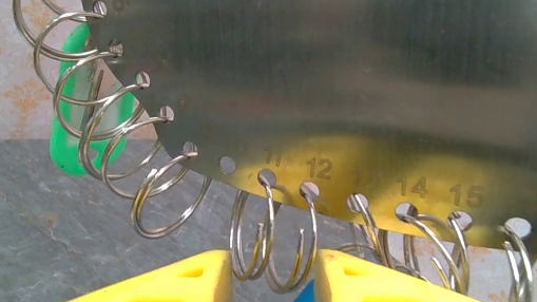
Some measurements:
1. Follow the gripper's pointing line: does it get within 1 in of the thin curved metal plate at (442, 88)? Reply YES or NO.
NO.
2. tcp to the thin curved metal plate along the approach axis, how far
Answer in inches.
0.5 in more.
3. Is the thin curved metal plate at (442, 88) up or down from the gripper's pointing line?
It's up in the gripper's frame.
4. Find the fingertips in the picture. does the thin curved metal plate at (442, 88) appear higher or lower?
In the picture, the thin curved metal plate at (442, 88) appears higher than the fingertips.
